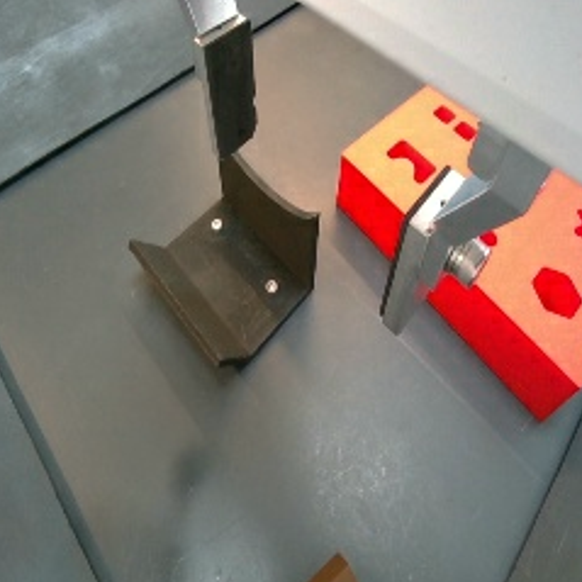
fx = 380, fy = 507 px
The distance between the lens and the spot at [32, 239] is 36.3 cm.
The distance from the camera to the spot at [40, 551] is 22.8 cm.
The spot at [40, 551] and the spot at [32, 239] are 22.8 cm apart.
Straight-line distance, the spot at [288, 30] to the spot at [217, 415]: 42.4 cm.
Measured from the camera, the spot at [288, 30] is 53.0 cm away.
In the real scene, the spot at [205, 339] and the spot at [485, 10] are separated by 24.4 cm, point to point.
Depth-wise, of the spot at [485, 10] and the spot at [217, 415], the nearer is the spot at [485, 10].
